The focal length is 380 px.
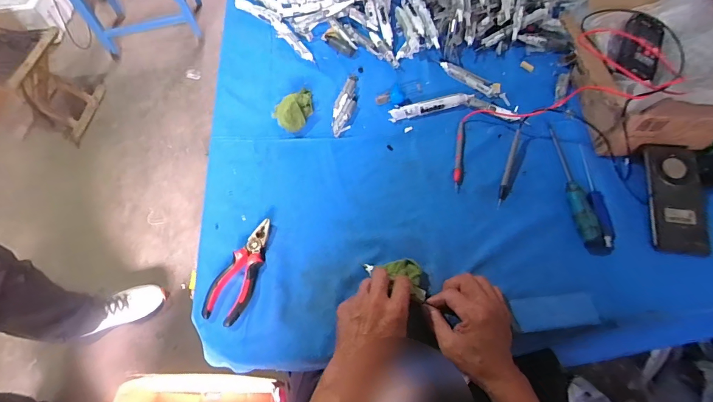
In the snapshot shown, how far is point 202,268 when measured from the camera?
55.1 centimetres

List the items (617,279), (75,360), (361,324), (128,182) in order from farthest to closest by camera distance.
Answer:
(128,182)
(75,360)
(617,279)
(361,324)

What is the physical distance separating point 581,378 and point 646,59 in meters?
0.824

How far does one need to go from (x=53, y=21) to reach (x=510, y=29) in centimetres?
203.1

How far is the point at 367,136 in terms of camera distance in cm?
67.0

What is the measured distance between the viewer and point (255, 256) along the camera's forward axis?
1.808 ft

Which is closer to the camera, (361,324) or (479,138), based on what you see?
(361,324)

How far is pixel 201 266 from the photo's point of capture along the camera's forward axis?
21.80 inches

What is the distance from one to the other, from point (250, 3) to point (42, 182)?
42.79 inches

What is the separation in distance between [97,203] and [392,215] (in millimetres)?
1165

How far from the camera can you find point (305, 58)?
763 mm

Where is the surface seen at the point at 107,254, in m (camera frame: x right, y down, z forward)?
(-0.794, 0.170, 1.210)

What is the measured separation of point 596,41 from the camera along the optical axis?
0.599 m

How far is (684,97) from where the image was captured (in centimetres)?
50.2

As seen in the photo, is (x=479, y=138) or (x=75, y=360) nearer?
(x=479, y=138)

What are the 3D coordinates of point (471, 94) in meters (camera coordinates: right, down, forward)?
(0.207, -0.192, 0.682)

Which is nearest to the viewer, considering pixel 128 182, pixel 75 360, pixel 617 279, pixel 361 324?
pixel 361 324

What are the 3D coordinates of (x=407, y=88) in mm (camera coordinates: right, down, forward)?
(96, -214, 721)

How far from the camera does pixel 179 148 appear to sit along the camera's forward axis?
1444mm

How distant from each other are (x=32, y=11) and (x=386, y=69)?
73.10 inches

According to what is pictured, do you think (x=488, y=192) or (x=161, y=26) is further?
(x=161, y=26)

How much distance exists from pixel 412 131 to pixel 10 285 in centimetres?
87.8

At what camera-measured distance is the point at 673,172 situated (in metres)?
0.566
